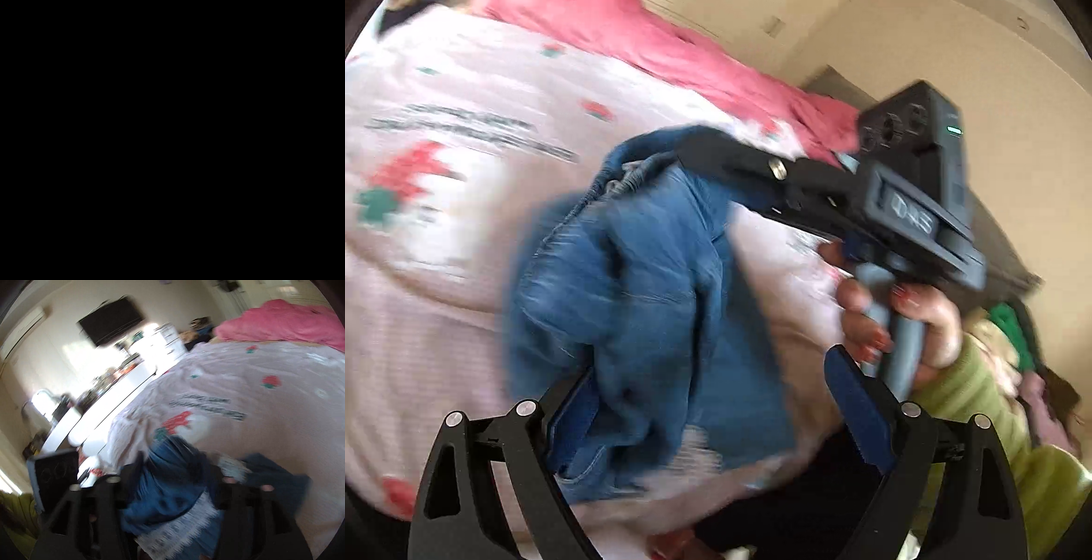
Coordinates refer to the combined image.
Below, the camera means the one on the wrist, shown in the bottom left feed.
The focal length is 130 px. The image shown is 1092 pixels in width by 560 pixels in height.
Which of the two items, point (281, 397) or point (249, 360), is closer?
point (281, 397)

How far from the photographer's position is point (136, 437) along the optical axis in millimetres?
420

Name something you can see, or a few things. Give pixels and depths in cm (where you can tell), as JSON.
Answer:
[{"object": "wall television", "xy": [112, 321], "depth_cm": 118.5}, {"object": "white dresser", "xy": [121, 387], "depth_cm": 125.0}, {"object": "pants", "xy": [172, 484]}]

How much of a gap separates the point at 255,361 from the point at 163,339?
131.8cm

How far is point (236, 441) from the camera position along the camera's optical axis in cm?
23.0

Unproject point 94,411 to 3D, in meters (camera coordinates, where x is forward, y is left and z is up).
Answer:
(1.143, 0.757, 0.098)

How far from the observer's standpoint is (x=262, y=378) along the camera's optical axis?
0.294m

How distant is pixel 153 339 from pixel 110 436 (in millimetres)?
1275

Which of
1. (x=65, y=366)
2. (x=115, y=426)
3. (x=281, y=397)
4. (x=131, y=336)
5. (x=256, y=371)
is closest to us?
(x=281, y=397)

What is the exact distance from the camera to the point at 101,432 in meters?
1.219

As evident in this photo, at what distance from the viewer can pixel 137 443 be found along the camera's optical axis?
0.395 metres

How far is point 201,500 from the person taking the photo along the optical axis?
0.529 ft

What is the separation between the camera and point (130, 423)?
0.509 m

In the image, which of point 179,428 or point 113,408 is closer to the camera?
point 179,428

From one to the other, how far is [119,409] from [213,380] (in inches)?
43.08

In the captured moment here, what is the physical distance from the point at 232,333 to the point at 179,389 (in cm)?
55.4

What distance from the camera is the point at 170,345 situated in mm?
1423

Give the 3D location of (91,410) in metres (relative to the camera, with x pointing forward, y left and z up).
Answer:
(1.125, 0.776, 0.112)
